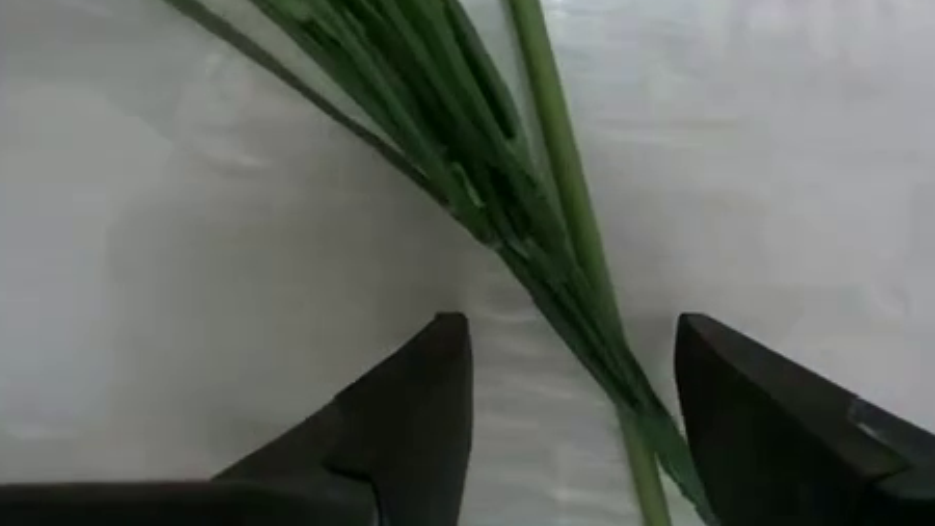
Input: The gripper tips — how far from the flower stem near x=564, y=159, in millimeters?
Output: 31
